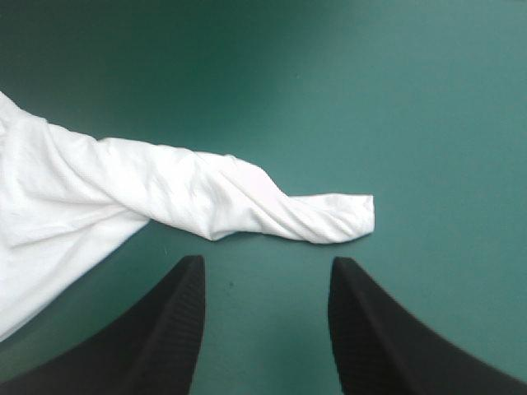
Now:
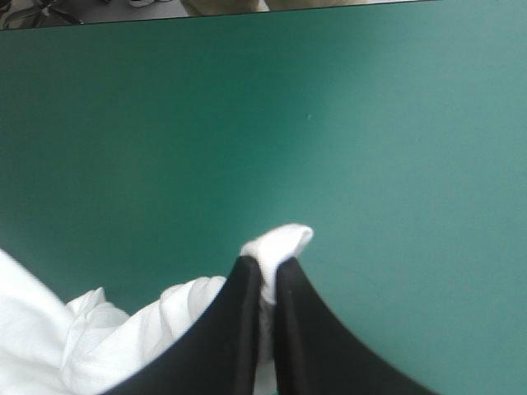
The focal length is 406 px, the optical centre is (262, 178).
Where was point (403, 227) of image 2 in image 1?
[370, 169]
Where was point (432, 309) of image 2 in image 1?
[386, 228]
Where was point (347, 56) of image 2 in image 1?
[333, 30]
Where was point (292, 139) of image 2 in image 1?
[285, 95]
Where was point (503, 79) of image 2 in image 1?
[452, 62]
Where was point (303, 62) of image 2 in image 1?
[296, 31]
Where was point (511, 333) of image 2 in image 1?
[440, 245]
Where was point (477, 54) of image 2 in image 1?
[434, 40]
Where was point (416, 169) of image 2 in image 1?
[382, 126]
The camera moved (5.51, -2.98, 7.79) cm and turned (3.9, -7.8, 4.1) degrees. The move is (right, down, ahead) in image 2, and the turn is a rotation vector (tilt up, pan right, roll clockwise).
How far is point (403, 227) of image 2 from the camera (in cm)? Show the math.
Same point in image 1: (370, 169)
Lens distortion: small
Corrected for the turn = (370, 169) rotated by (-3.9, 7.8, -4.1) degrees = (432, 187)
Shift in y = 187 - 227 = -40 px
Pixels from centre = 187 - 178 = 9 px
Depth = (focal length * move down - pixels from centre * move ahead) / shift = (406 * (-2.98) - 9 * 7.79) / (-40) = (-1209.88 - 70.11) / (-40) = -1279.99 / (-40) = 32.0 cm
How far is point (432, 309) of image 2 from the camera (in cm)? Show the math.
Same point in image 1: (386, 228)
Lens distortion: small
Corrected for the turn = (386, 228) rotated by (-3.9, 7.8, -4.1) degrees = (456, 248)
Shift in y = 248 - 309 = -61 px
Pixels from centre = 248 - 178 = 70 px
Depth = (focal length * move down - pixels from centre * move ahead) / shift = (406 * (-2.98) - 70 * 7.79) / (-61) = (-1209.88 - 545.3) / (-61) = -1755.18 / (-61) = 28.8 cm
